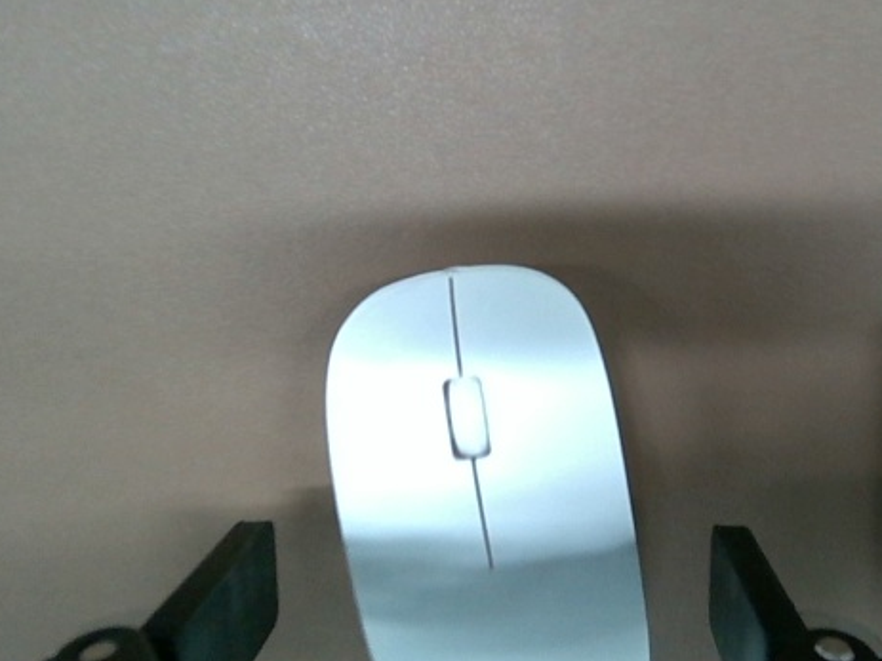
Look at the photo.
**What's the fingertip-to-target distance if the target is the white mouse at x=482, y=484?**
2.3 centimeters from the fingertips.

